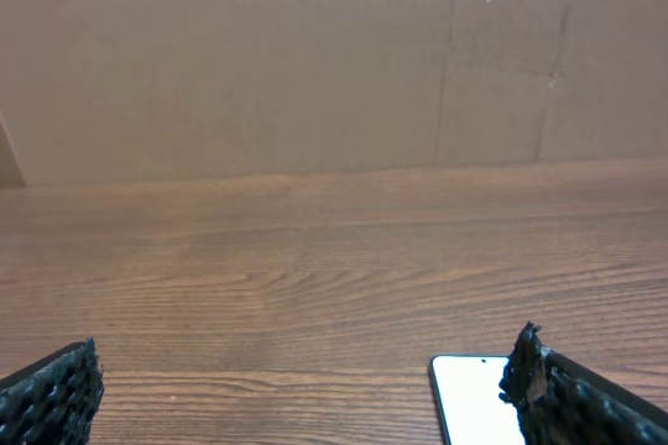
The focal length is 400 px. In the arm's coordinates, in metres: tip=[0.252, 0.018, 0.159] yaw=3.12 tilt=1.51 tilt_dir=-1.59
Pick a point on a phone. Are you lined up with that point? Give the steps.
Phone: at (479, 419)
Where the gripper would land if lowered vertically: below the image
Offset right in the image ≈ 0.109 m
Offset up in the image ≈ 0.092 m
Image right, in the arm's axes = (cos(yaw), sin(yaw)) = (cos(3.12), sin(3.12)) = (-1.000, 0.022)
Image up, in the arm's axes = (-sin(yaw), cos(yaw)) = (-0.022, -1.000)
Move = offset right × image right + offset up × image up = 0.109 × (-1.000, 0.022) + 0.092 × (-0.022, -1.000) = (-0.111, -0.090) m
Target = tip + move = (0.252, 0.018) + (-0.111, -0.090) = (0.141, -0.072) m
Length of the move = √((-0.111)² + (-0.090)²) = 0.143 m
Lined up (within 0.02 m)? 0.143 ≥ 0.02, so no
